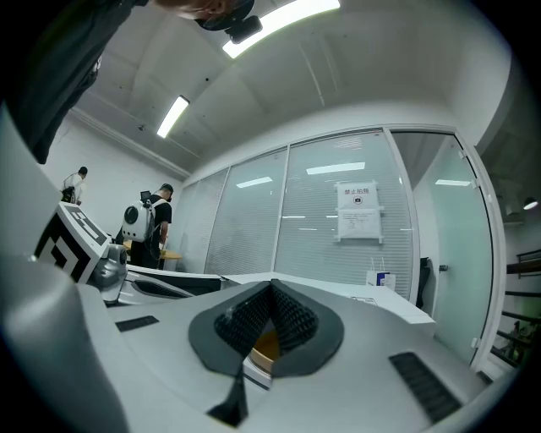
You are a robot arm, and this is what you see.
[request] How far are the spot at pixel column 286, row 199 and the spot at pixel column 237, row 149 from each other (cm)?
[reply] Approximately 156.6 centimetres
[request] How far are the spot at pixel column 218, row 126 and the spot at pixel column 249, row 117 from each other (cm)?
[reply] Approximately 84.5 centimetres
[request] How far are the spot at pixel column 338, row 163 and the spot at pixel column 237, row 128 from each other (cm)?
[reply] Approximately 240.9 centimetres
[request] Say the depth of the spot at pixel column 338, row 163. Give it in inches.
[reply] Approximately 42.2 inches
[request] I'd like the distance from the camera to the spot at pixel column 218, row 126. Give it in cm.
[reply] Approximately 251.9 centimetres
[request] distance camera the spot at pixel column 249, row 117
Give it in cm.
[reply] Approximately 224.9 centimetres
